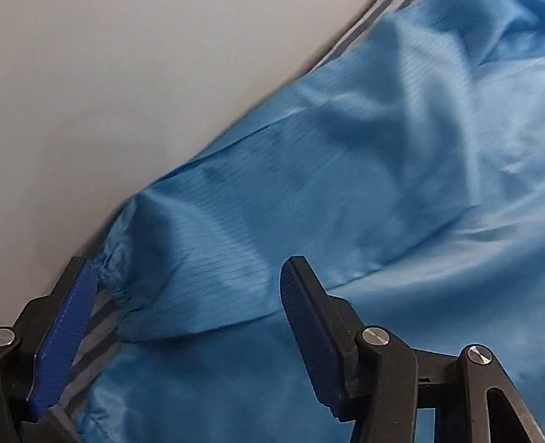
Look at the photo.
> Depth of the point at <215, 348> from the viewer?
Roughly 10.0 inches
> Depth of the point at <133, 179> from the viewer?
Roughly 11.9 inches
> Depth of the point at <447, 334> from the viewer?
Roughly 9.2 inches
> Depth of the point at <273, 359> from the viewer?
Roughly 9.7 inches
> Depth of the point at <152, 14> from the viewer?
Roughly 9.0 inches
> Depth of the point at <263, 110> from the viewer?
Roughly 13.8 inches
